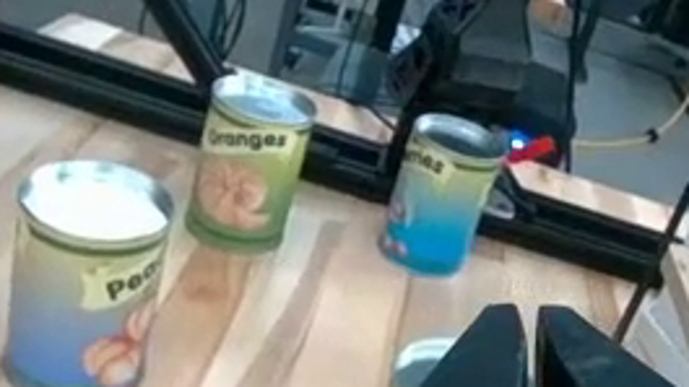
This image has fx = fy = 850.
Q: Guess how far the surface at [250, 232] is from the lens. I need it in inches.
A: Roughly 22.4 in.
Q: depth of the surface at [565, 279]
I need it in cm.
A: Somewhere near 65.7 cm.
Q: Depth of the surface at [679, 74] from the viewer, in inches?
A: Depth: 173.5 in.
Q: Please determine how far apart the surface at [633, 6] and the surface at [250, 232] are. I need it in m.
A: approx 4.353 m
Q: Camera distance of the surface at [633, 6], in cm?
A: Estimated at 446.8 cm.
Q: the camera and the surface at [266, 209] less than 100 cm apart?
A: Yes
